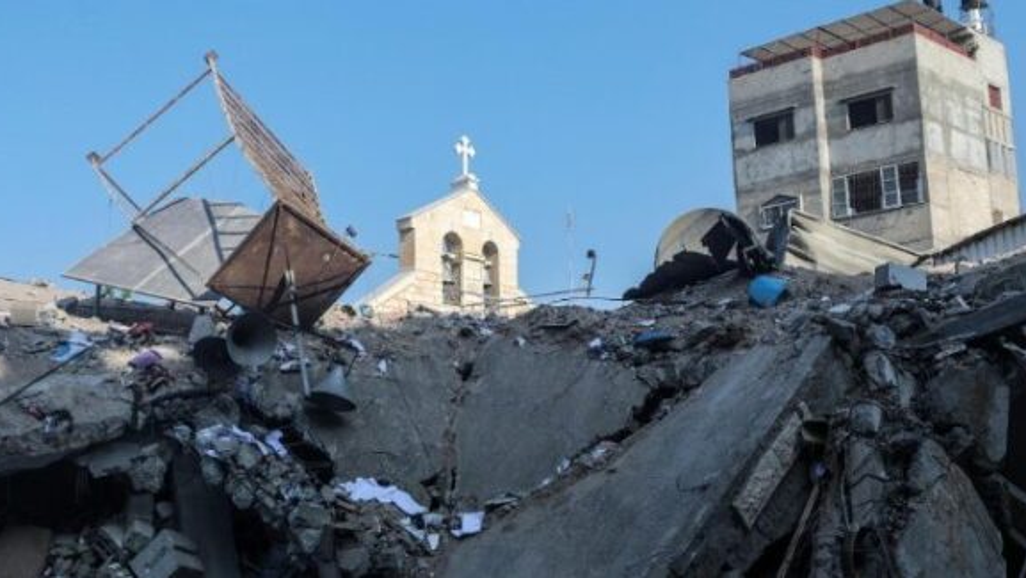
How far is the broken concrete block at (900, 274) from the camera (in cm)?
688.7
